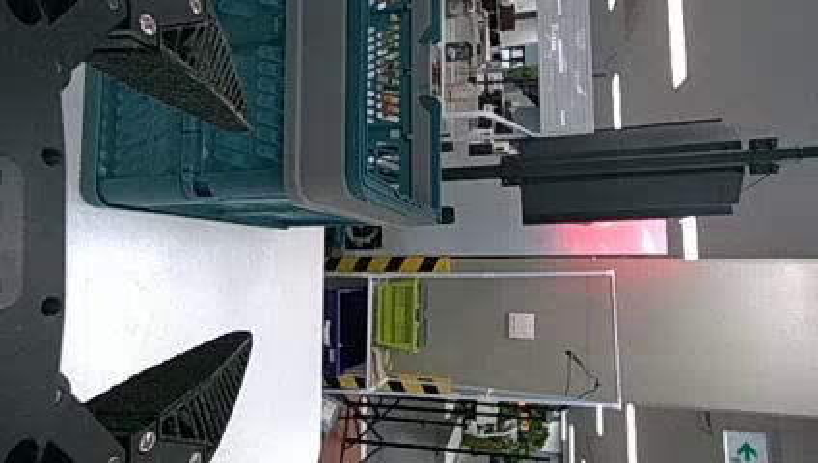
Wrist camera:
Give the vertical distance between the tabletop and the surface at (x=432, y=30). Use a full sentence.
Relative to the tabletop, the height of the surface at (x=432, y=30) is 0.228 m.

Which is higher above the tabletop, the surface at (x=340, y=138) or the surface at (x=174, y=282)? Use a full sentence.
The one that's higher is the surface at (x=340, y=138).

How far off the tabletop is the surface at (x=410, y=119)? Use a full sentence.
The surface at (x=410, y=119) is 0.198 m above the tabletop.

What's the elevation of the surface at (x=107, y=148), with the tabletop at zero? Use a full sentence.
Measured up from the tabletop, the surface at (x=107, y=148) is at 0.019 m.

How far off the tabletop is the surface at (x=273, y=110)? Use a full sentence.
The surface at (x=273, y=110) is 0.168 m above the tabletop.

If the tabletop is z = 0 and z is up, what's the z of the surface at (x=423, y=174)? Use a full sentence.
Relative to the tabletop, the height of the surface at (x=423, y=174) is 0.217 m.

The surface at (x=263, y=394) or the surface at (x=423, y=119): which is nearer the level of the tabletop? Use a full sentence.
Of the surface at (x=263, y=394) and the surface at (x=423, y=119), the surface at (x=263, y=394) is lower.

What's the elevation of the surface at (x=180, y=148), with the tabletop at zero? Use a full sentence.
The surface at (x=180, y=148) is 0.090 m above the tabletop.

